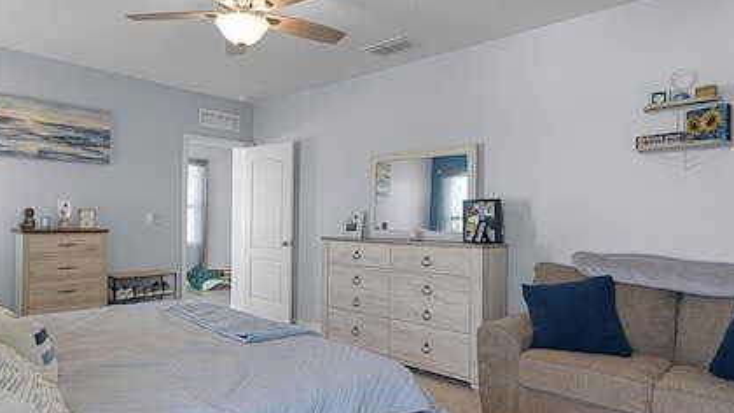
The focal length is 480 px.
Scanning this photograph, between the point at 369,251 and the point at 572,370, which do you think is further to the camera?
the point at 369,251

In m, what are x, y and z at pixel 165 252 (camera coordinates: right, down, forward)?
(-2.14, 0.49, 4.78)

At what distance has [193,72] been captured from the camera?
443 centimetres

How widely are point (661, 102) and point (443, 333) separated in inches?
79.7

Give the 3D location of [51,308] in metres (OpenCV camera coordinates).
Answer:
(-2.58, 0.84, 3.56)

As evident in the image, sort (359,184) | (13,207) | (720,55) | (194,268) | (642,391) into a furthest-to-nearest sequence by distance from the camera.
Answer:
1. (194,268)
2. (359,184)
3. (13,207)
4. (720,55)
5. (642,391)

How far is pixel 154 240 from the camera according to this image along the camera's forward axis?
4.70 metres

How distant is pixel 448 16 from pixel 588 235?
5.83ft

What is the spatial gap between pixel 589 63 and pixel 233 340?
3014 millimetres

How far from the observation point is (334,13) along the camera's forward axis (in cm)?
325

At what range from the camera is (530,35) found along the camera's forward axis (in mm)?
3803

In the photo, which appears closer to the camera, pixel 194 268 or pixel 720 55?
pixel 720 55

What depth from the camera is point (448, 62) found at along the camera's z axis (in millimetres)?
4217

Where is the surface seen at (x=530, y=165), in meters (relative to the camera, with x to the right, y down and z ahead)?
(1.18, -0.30, 3.80)

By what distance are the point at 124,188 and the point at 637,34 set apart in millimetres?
4351

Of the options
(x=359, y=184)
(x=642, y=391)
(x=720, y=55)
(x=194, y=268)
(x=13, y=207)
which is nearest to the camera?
(x=642, y=391)

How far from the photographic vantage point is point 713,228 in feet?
10.2

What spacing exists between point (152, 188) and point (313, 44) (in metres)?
2.27

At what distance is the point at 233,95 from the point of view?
534cm

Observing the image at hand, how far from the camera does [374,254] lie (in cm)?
406

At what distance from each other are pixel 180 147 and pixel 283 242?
1520 mm

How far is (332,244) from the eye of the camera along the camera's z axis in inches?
172
